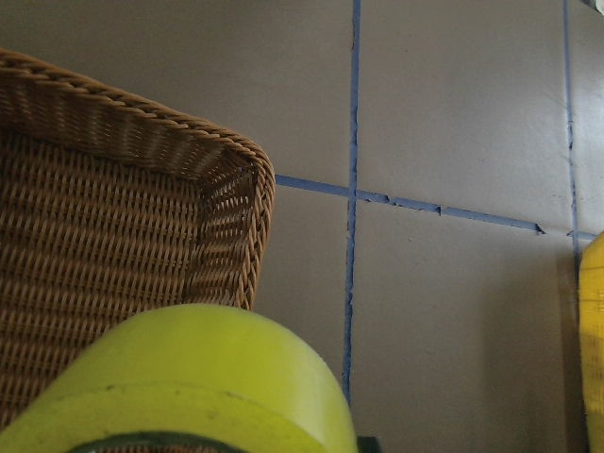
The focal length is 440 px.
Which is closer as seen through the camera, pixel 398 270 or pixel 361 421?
pixel 361 421

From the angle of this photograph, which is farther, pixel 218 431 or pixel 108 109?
pixel 108 109

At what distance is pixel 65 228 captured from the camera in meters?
0.33

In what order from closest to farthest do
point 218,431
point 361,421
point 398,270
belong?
point 218,431 → point 361,421 → point 398,270

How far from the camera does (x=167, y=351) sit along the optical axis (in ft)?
0.36

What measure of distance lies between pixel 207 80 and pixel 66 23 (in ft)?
0.39

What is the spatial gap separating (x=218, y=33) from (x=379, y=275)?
0.956 ft

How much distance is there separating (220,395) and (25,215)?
289mm

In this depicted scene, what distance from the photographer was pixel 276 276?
41.6 cm

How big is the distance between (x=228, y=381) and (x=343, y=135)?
397 mm

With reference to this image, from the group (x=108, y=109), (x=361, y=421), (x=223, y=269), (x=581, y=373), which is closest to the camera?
(x=108, y=109)

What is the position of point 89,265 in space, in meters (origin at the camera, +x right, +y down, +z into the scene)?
(-0.162, 0.028, 0.334)

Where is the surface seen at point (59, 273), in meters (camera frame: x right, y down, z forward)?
(-0.179, 0.033, 0.324)

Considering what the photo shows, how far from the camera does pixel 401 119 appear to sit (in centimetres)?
51.1

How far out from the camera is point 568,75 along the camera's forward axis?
686 millimetres

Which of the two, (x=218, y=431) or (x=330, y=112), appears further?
(x=330, y=112)

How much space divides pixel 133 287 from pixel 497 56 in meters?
0.56

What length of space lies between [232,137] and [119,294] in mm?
151

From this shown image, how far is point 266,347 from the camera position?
12.3 centimetres

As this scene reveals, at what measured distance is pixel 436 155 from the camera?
0.53 metres

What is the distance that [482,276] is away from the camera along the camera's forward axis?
54.7cm

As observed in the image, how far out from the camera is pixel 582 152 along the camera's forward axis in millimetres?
681

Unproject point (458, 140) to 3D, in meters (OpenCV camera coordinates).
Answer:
(0.196, -0.112, 0.552)
